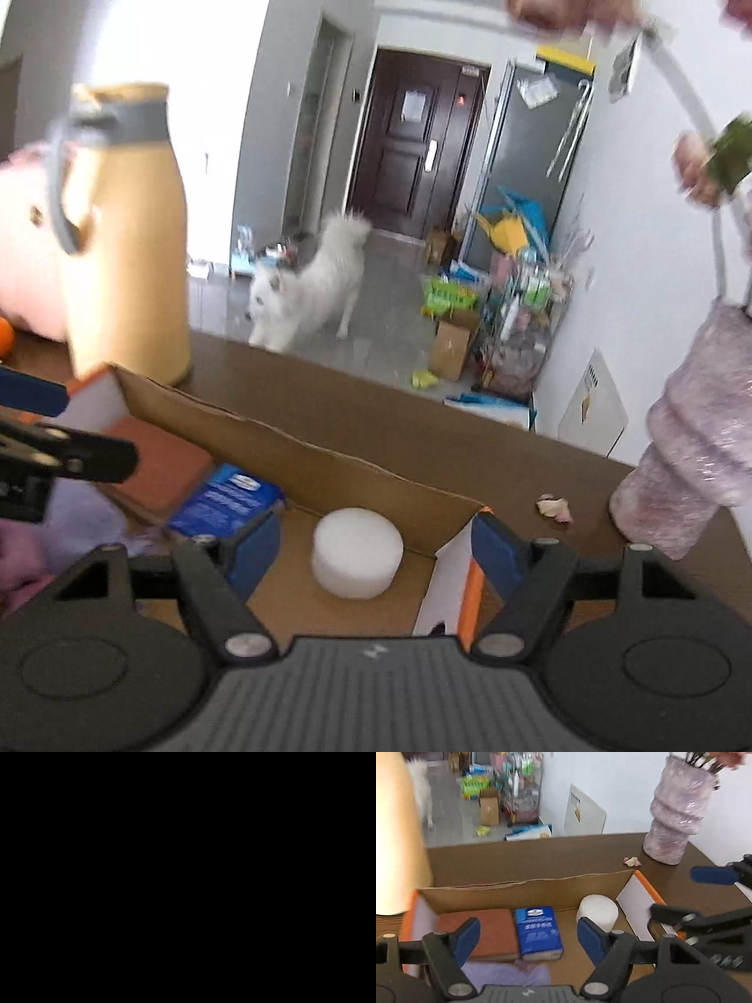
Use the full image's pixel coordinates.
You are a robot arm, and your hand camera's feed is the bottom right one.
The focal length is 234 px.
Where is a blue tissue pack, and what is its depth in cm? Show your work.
Pixel: (538, 933)
Edge pixels: (517, 937), (558, 930)
Span in the image = √((558 - 517)² + (937 - 930)²) = 42 px
Real span ≈ 5.4 cm
Depth = focal length × real span / span in the image = 234 × 5.4 / 42 = 30.1 cm
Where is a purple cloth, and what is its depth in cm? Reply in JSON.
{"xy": [509, 973], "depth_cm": 22.5}
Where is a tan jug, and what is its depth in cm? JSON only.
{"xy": [381, 823], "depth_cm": 23.9}
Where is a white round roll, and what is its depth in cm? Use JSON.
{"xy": [598, 912], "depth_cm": 31.5}
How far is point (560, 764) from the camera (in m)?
1.523
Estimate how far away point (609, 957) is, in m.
0.078
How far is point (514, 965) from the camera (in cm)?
25.8
